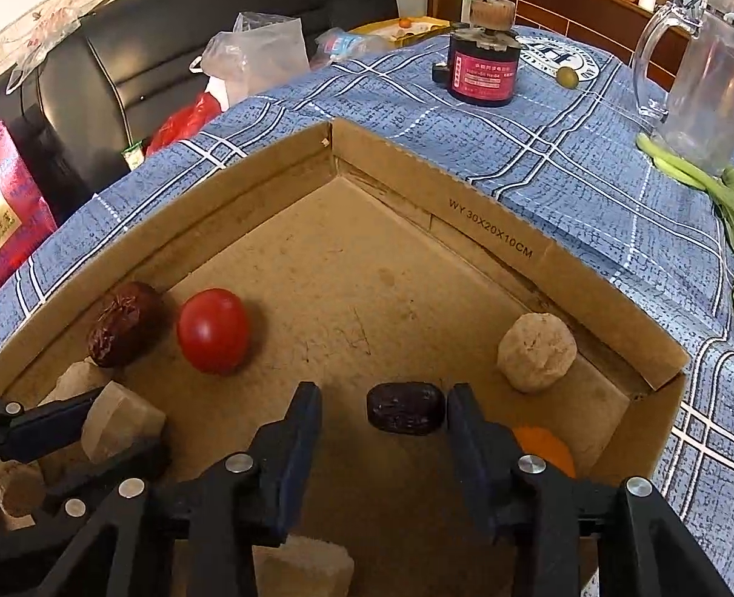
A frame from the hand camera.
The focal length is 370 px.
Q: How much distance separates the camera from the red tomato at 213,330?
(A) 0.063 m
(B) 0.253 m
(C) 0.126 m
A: C
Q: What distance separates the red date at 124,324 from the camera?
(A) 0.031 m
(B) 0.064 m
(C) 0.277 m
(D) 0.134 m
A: D
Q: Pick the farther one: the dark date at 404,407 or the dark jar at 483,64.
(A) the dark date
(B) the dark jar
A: B
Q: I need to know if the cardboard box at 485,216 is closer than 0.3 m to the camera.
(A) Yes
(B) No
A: A
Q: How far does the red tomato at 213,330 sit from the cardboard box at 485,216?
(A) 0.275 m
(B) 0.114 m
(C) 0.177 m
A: B
